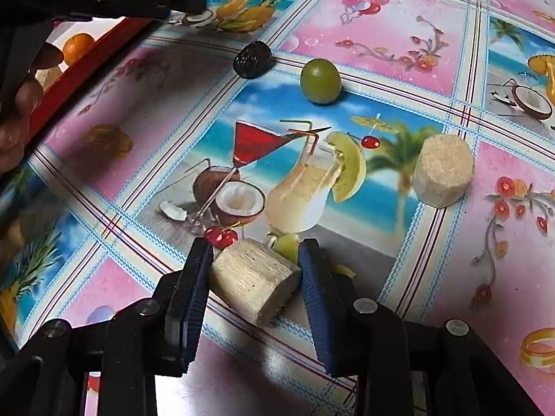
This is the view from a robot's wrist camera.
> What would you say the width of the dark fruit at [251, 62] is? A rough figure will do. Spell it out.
Three centimetres
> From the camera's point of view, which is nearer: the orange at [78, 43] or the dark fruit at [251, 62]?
The dark fruit
